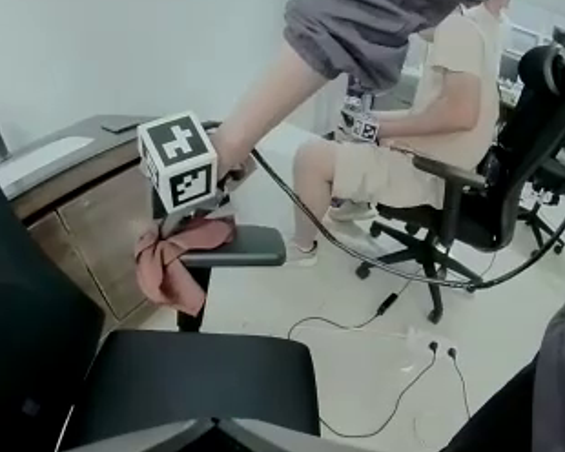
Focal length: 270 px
Quick one: pixel (164, 112) nearer the lens than the seat at (197, 383)? Reply YES or NO. NO
Is pixel (20, 81) set back farther from the camera than pixel (274, 39)? Reply YES or NO. NO
What is the true 3D distance from pixel (141, 46) to the seat at (197, 383)? roughly 1.230 m
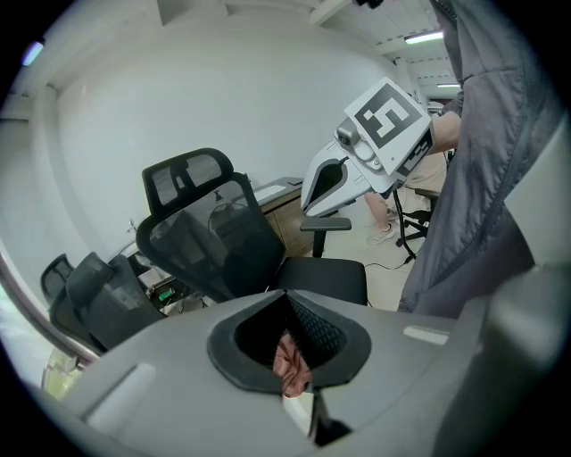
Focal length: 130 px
Quick one: pixel (293, 140) nearer the lens than pixel (221, 249)? Reply YES or NO. NO
Is pixel (383, 284) set back farther from the camera than pixel (380, 254)? Reply YES or NO. NO
What is the true 3D distance from pixel (268, 127) to pixel (380, 254)? roughly 1.568 m
